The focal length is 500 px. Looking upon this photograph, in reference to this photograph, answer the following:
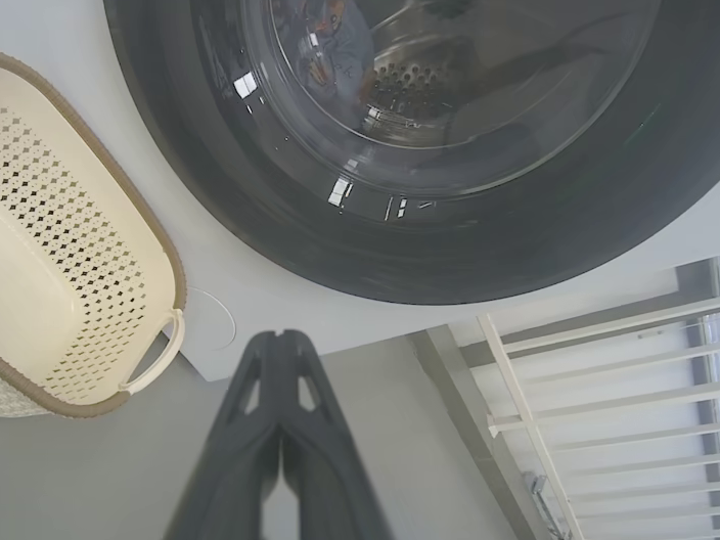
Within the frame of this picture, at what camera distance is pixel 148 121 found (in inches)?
15.56

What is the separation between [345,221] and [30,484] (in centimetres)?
37.2

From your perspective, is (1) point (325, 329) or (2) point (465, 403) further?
(2) point (465, 403)

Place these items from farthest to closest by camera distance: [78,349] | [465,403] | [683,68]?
[465,403], [78,349], [683,68]

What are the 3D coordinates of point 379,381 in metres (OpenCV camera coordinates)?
(0.048, 0.284, 1.301)

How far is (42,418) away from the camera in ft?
1.481

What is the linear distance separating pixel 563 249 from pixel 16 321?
0.504m

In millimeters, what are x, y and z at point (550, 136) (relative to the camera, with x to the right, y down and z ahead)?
(146, -103, 405)

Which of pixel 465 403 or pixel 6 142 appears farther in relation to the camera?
pixel 465 403

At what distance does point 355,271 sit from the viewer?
0.451m

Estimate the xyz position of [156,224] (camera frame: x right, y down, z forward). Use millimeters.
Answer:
(-207, -46, 492)

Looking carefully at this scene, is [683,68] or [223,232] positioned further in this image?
[223,232]

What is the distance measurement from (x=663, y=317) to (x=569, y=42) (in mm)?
1421

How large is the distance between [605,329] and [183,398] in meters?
1.389

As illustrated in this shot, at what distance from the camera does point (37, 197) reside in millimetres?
467

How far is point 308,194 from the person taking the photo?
428mm

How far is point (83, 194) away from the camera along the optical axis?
46.8 cm

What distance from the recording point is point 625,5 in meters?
0.353

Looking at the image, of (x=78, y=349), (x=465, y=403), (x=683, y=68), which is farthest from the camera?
(x=465, y=403)

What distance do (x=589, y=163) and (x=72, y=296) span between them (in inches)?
20.07

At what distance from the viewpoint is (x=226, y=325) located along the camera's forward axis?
0.579 meters

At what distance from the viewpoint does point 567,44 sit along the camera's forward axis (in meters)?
0.383

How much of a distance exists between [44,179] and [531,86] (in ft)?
1.474
